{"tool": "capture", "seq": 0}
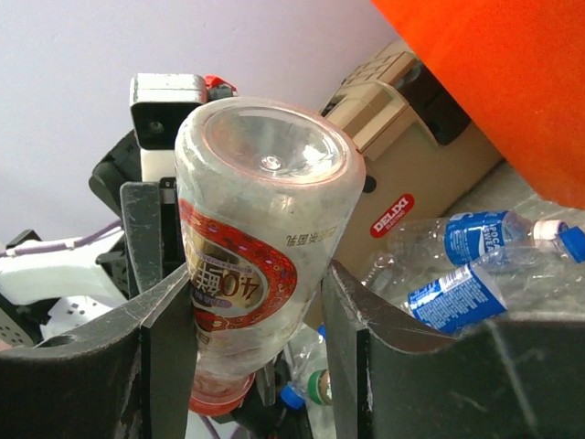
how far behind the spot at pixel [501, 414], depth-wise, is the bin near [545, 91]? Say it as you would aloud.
Eleven inches.
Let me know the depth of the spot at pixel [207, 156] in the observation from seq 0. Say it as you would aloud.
Four inches.
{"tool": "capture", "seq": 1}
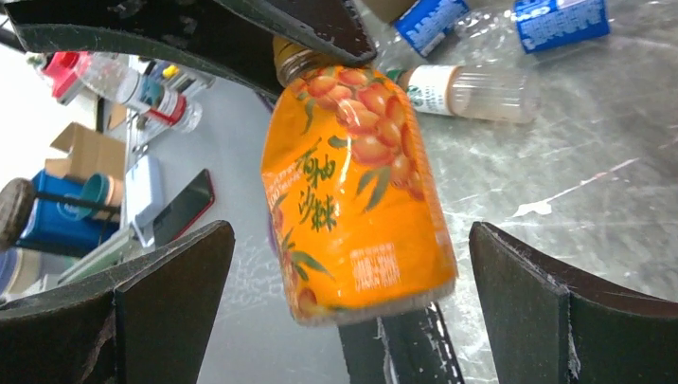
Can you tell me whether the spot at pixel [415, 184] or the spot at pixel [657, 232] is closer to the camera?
The spot at pixel [415, 184].
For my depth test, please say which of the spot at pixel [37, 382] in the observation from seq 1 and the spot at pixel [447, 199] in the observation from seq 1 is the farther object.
The spot at pixel [447, 199] in the observation from seq 1.
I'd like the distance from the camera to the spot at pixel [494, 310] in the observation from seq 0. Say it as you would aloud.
Fifteen inches.
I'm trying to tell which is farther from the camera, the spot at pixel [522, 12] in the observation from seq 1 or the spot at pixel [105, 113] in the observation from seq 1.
The spot at pixel [105, 113] in the observation from seq 1.
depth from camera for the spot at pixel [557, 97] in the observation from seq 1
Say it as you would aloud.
Fifteen inches.
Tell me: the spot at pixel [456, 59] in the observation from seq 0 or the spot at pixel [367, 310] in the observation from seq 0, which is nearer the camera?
The spot at pixel [367, 310] in the observation from seq 0.
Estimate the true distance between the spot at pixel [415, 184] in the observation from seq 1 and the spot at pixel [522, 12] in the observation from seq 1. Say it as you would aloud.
Thirteen inches.
